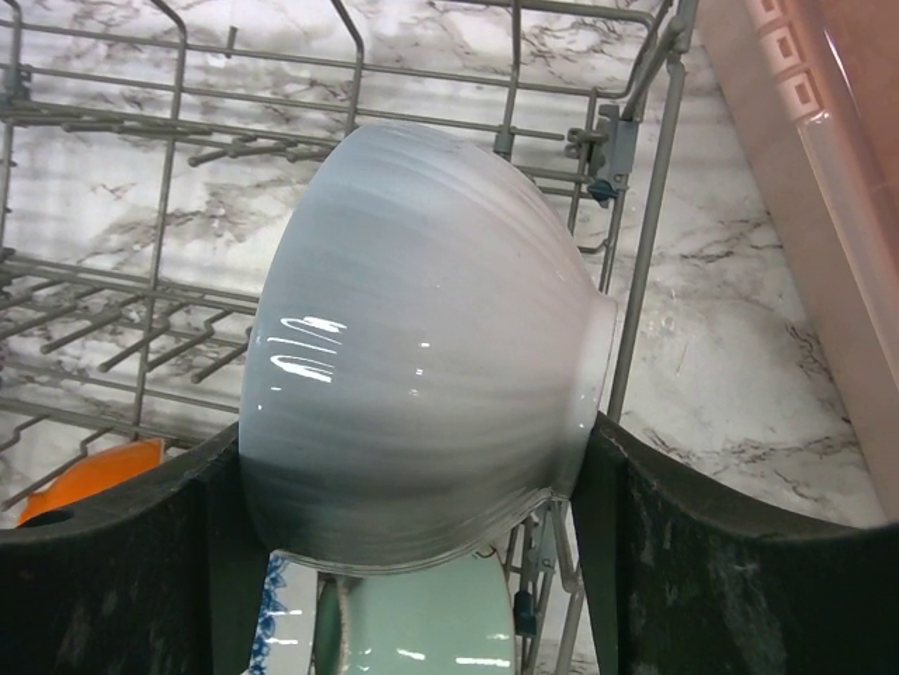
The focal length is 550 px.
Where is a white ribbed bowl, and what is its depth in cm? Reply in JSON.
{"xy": [431, 338], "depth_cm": 10.0}
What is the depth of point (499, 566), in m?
0.238
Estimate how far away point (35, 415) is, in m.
0.386
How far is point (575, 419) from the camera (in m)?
0.118
